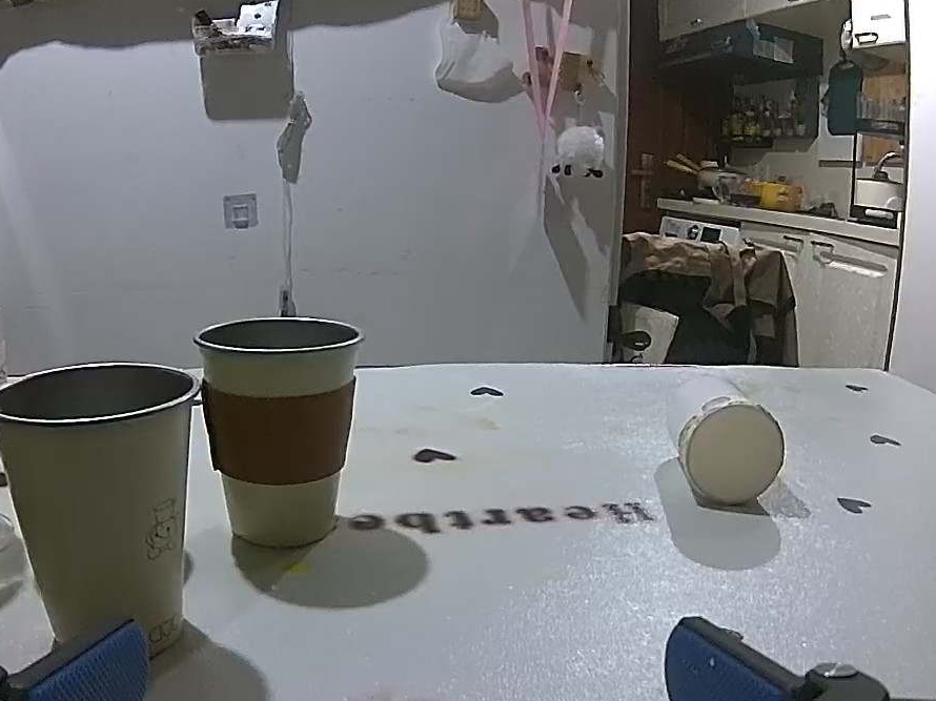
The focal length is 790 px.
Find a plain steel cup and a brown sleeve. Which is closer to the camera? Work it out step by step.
Plain steel cup: pixel (94, 504), depth ≈ 25.3 cm
Brown sleeve: pixel (280, 441), depth ≈ 36.2 cm
Comparison: 25.3 < 36.2
Answer: plain steel cup
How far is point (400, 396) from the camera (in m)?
0.642
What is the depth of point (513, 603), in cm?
34.0
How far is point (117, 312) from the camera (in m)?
1.257
